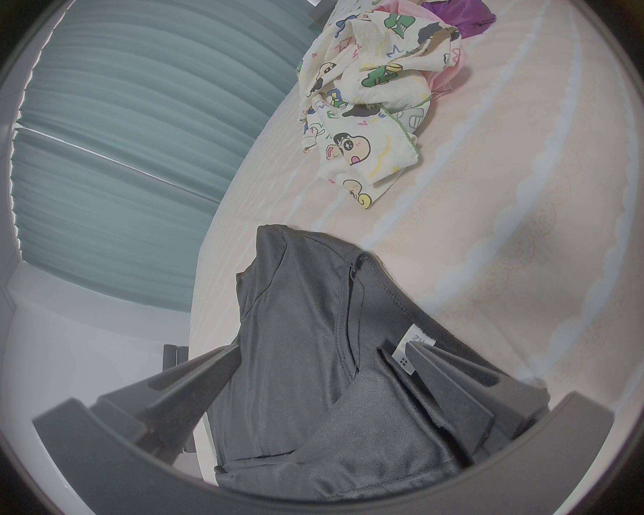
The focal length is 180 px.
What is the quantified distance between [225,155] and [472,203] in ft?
5.076

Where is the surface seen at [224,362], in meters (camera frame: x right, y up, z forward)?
(-0.046, -0.050, 0.072)

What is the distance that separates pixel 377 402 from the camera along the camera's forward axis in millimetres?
103

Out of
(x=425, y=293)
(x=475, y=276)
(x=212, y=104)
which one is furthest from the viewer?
(x=212, y=104)

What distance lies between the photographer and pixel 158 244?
1.365 meters

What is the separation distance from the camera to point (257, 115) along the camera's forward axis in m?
1.069

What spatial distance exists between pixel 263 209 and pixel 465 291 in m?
0.389

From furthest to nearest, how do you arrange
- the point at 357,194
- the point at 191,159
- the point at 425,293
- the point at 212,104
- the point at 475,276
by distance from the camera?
the point at 191,159 > the point at 212,104 > the point at 357,194 > the point at 425,293 > the point at 475,276

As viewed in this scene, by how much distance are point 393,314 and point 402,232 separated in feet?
0.218

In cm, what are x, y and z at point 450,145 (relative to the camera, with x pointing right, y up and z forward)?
(11.4, 9.8, 12.4)

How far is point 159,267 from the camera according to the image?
1515 millimetres

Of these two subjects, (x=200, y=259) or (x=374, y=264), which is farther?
(x=200, y=259)

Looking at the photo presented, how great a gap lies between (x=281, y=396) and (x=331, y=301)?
0.441 feet

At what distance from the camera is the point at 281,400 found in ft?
0.577

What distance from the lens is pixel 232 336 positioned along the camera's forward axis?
12.88 inches

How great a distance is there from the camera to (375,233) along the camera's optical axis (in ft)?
0.530

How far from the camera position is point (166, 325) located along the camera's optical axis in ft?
5.446

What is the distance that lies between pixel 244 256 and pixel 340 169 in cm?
30.0

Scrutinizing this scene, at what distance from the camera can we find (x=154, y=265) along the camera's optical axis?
147.1cm

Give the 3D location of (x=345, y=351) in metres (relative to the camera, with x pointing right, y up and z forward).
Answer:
(0.020, -0.079, 0.142)

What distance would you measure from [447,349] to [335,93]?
31.1 centimetres

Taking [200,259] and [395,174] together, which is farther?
[200,259]
